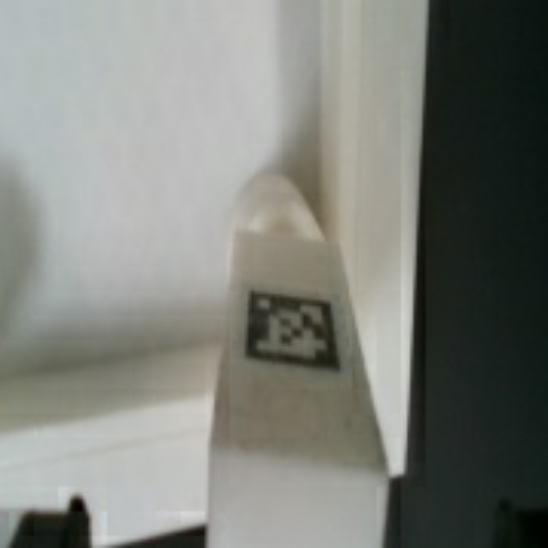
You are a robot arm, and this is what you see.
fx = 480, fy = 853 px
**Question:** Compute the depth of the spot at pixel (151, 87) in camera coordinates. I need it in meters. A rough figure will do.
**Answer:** 0.16

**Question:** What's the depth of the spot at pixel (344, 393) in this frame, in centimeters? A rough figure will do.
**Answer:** 10

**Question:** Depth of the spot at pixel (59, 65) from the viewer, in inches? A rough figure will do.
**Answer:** 6

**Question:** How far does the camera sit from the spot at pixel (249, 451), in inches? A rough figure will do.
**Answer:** 3

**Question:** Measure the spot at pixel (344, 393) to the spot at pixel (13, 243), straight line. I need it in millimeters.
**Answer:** 125

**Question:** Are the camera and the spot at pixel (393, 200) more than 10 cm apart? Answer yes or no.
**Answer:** yes

